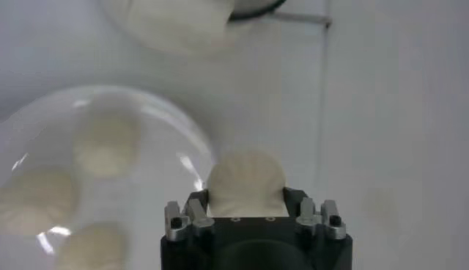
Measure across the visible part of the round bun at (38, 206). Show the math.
Physical size ≈ 7.7 cm
Edges: (38, 169), (38, 233)
Size in the image = 233 - 169 = 64 px
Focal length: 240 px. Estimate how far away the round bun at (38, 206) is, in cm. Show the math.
Distance from the camera = focal length · physical size / size in the image = 240 · 7.7 / 64 = 28.9 cm
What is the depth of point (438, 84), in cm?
38.1
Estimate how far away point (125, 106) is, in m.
0.318
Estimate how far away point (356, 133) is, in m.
0.419
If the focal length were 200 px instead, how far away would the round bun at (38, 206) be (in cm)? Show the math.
Distance from the camera = focal length · physical size / size in the image = 200 · 7.7 / 64 = 24.1 cm
